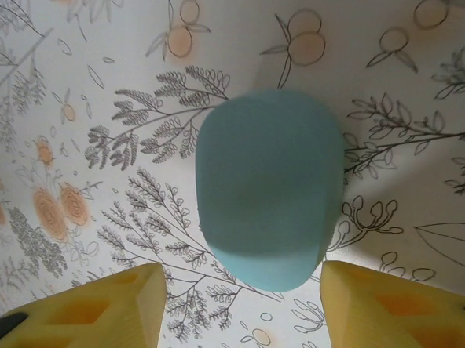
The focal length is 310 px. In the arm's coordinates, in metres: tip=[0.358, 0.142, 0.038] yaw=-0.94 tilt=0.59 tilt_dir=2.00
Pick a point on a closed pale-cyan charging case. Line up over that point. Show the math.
Closed pale-cyan charging case: pixel (269, 183)
Spot straight below the gripper: (246, 273)
Gap right in the picture ≈ 0.009 m
Gap up in the picture ≈ 0.032 m
Picture right, in the arm's axes = (cos(yaw), sin(yaw)) = (cos(-0.94), sin(-0.94)) = (0.590, -0.808)
Picture up, in the arm's axes = (-sin(yaw), cos(yaw)) = (0.808, 0.590)
Move = gap right × picture right + gap up × picture up = 0.009 × (0.590, -0.808) + 0.032 × (0.808, 0.590) = (0.031, 0.012) m
Target = tip + move = (0.358, 0.142) + (0.031, 0.012) = (0.389, 0.154) m
Distance to move = √(0.031² + 0.012²) = 0.033 m
Lined up before the move (within 0.02 m)? 0.033 ≥ 0.02, so no
